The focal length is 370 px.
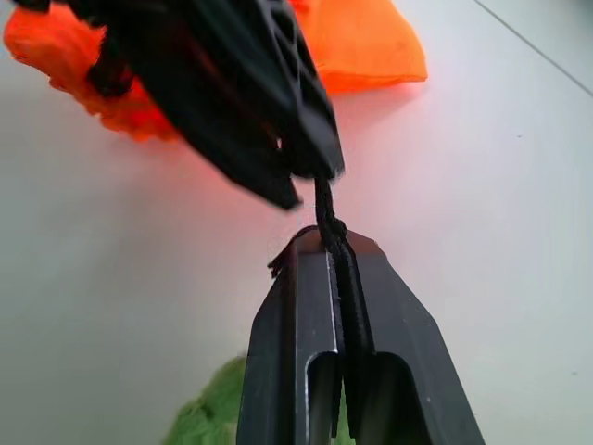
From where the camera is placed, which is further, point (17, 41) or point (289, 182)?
point (17, 41)

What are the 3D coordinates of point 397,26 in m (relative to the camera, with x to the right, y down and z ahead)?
(0.056, -0.105, 0.196)

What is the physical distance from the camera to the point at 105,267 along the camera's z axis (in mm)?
139

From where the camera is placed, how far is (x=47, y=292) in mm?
132

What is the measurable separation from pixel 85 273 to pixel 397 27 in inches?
7.54

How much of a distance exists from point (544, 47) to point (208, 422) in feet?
1.07

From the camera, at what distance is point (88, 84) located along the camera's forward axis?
0.438 ft

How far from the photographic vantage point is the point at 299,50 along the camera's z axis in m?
0.09

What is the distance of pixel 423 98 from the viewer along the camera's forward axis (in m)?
0.22

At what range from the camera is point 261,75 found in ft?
0.27

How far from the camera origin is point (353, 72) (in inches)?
7.18

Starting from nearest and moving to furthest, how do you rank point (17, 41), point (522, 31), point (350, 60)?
point (17, 41) → point (350, 60) → point (522, 31)

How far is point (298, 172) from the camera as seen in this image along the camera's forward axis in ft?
0.31

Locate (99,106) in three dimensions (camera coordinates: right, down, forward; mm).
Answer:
(-72, -43, 136)

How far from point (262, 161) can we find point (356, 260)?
0.119 feet

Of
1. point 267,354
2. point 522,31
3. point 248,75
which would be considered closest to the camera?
point 267,354

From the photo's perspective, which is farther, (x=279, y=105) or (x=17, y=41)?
(x=17, y=41)

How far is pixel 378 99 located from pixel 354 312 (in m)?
0.17

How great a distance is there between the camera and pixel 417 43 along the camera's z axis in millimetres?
201

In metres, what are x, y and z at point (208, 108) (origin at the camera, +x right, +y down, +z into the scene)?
(-0.020, -0.027, 0.088)

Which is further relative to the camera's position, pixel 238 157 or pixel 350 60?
pixel 350 60

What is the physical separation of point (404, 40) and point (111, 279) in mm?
185
